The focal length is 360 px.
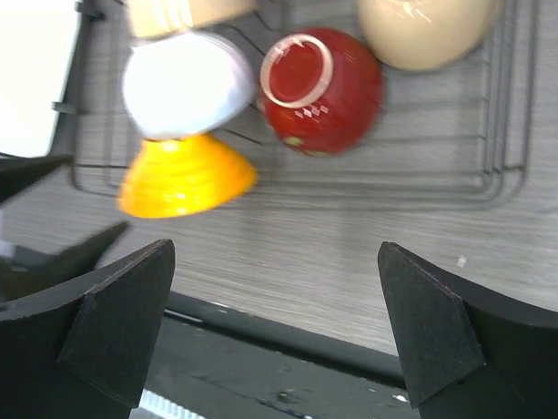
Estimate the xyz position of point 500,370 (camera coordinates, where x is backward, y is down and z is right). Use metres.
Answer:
(-0.067, 0.031, 0.042)

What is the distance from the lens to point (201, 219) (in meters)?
0.431

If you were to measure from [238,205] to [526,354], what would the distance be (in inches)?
14.18

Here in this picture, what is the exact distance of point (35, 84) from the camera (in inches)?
19.61

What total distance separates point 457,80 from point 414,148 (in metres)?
0.067

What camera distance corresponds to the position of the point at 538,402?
0.061 m

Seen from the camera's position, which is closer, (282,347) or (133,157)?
(282,347)

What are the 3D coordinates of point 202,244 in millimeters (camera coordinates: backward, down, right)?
(-430, 42, -92)

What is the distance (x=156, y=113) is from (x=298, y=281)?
21.1 cm

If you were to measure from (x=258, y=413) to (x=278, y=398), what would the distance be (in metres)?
0.030

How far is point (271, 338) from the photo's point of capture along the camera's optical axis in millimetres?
392

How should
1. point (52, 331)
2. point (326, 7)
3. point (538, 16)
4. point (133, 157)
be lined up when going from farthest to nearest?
point (133, 157), point (326, 7), point (538, 16), point (52, 331)

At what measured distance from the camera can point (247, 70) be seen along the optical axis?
0.986 feet

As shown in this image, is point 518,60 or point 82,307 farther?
point 518,60

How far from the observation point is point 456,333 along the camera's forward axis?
0.276 ft

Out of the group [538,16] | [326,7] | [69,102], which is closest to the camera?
[538,16]

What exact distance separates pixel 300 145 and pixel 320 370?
0.224 metres

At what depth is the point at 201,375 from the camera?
1.385 ft

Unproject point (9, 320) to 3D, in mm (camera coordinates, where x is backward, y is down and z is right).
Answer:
(-63, 20, -48)

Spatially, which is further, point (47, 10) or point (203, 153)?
point (47, 10)

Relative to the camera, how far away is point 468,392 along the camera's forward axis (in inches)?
3.11

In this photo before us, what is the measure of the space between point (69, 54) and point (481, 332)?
60.2 cm

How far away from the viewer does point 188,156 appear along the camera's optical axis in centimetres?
29.1
